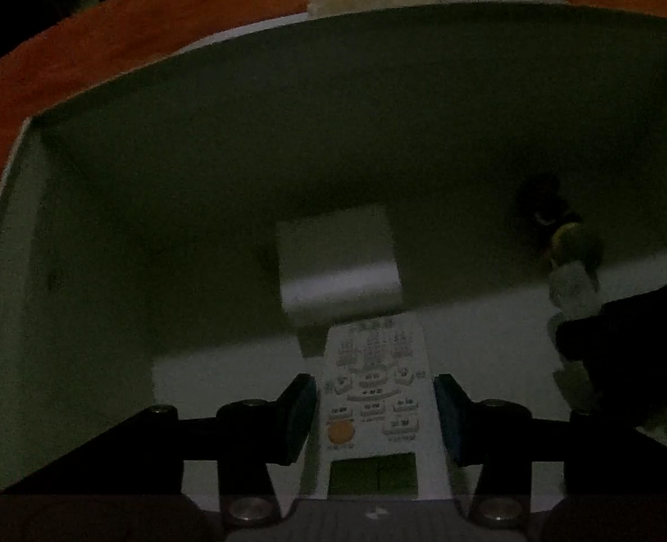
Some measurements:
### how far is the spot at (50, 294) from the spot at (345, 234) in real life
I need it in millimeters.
Straight-line distance, the spot at (345, 234) to the spot at (50, 294): 144 mm.

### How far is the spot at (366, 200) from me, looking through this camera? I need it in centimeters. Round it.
From the lens, the spot at (366, 200) is about 25 cm away.

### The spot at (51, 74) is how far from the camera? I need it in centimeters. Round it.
From the lens, the spot at (51, 74) is about 42 cm away.

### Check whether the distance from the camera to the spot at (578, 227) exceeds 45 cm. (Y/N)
N

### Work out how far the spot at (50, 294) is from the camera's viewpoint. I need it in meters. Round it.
From the lens, the spot at (50, 294) is about 0.16 m away.

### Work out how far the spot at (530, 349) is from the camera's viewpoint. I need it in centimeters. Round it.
The estimated depth of the spot at (530, 349) from the camera is 20 cm.

